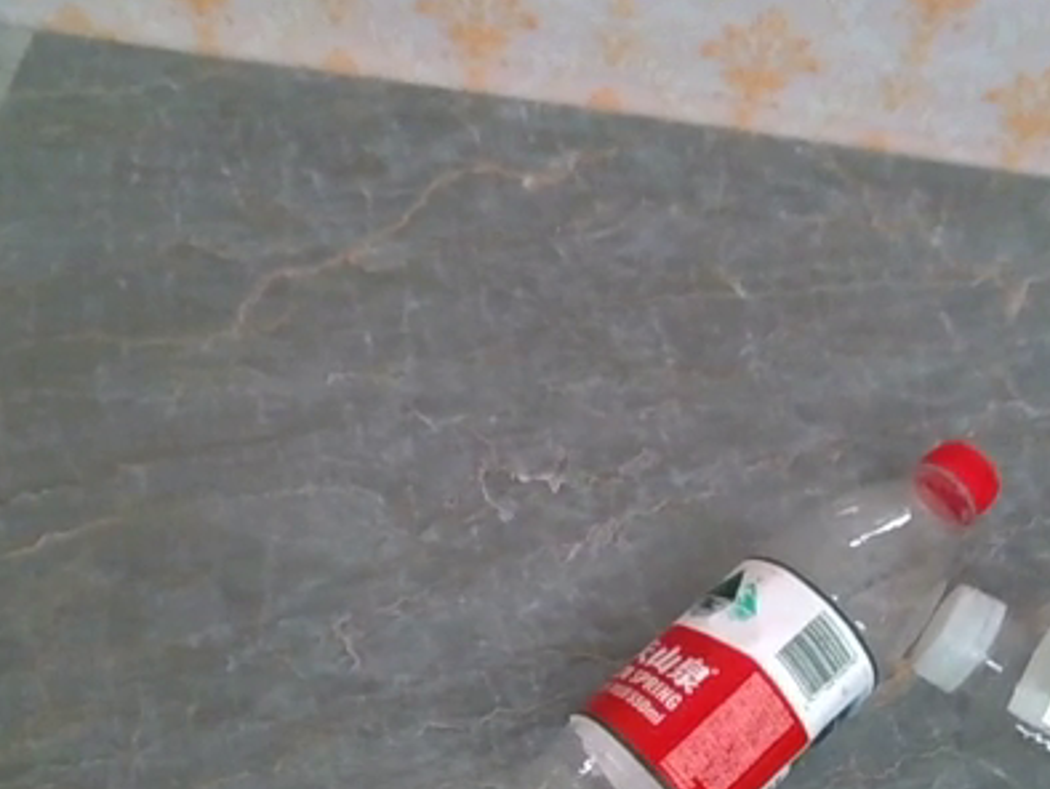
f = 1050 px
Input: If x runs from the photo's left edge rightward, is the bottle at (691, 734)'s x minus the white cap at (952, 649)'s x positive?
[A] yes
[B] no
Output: B
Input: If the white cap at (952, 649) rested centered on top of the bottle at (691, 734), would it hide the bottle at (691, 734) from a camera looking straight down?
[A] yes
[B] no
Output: B
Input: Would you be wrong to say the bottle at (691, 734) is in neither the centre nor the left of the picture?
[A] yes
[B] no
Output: B
